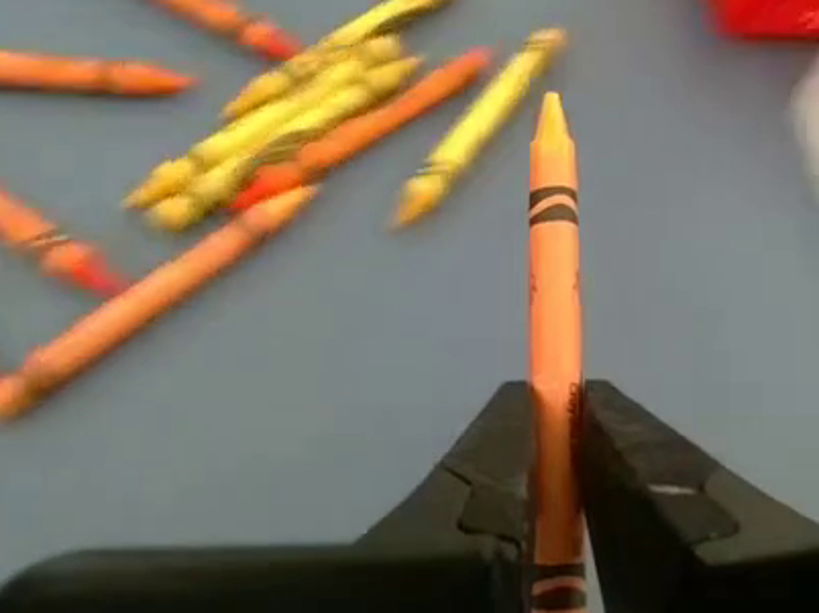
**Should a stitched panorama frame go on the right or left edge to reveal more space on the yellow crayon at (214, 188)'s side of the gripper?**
left

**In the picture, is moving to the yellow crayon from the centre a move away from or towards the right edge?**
away from

